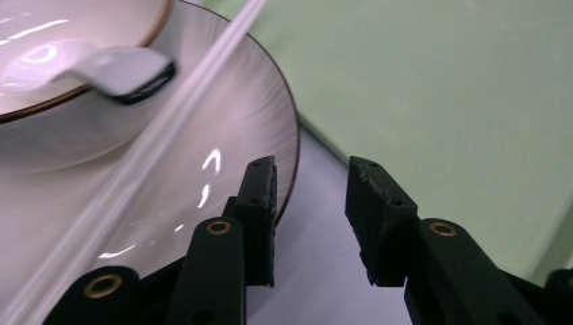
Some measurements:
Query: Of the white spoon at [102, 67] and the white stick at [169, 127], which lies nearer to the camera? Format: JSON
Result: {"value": "white spoon"}
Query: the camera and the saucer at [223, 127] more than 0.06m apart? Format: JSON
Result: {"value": true}
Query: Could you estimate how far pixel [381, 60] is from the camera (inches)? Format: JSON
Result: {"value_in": 8.1}
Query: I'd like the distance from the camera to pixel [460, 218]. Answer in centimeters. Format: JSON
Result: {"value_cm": 15.9}
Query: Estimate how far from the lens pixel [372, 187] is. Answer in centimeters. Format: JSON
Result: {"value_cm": 8.1}
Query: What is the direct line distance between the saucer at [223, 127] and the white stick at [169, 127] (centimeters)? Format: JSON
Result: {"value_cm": 2.9}
